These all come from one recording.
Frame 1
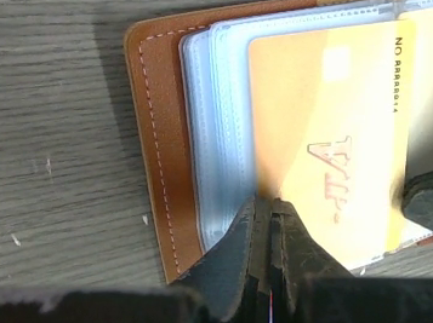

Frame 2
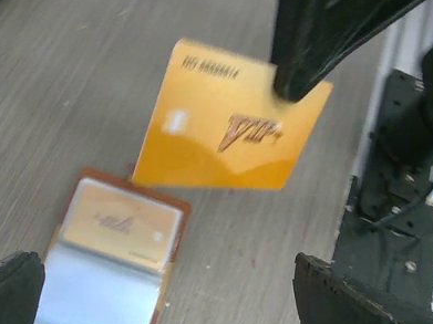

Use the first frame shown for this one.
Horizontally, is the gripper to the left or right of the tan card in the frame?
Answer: left
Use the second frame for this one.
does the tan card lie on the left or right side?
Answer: left
